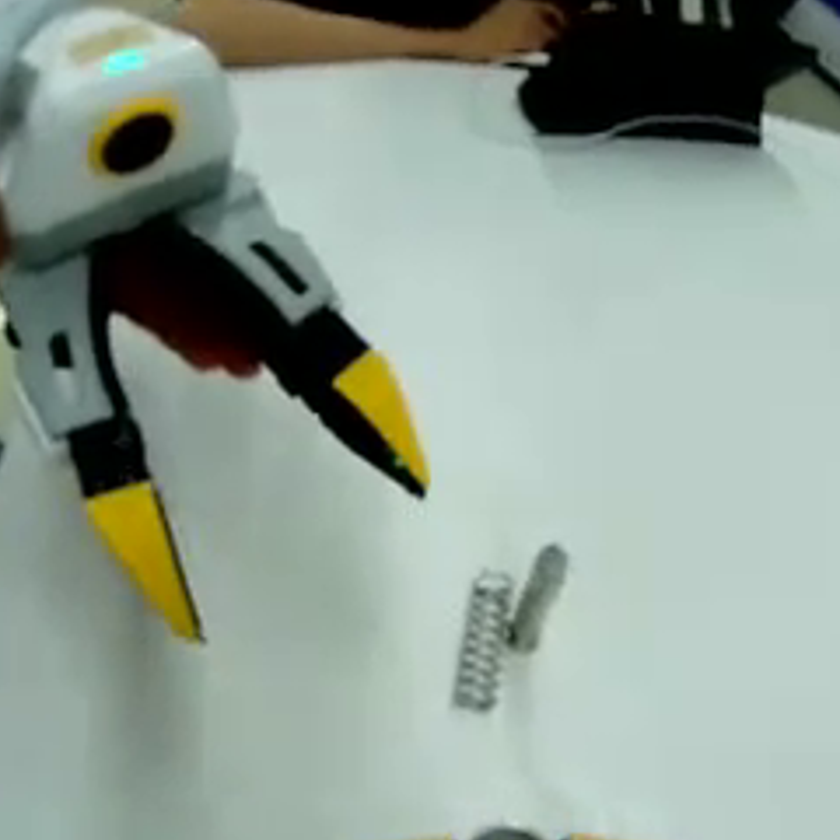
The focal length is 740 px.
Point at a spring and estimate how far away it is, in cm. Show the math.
Position in the image: (481, 652)
Opposite edges: (472, 707), (494, 572)
Size in the image = sqrt((494 - 472)**2 + (707 - 572)**2) = 137 px
Real size ~ 5.2 cm
Depth = focal length * real size / size in the image = 740 * 5.2 / 137 = 28.1 cm
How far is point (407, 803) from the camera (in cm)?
23.6
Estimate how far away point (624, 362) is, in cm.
38.7
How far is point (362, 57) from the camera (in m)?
0.59
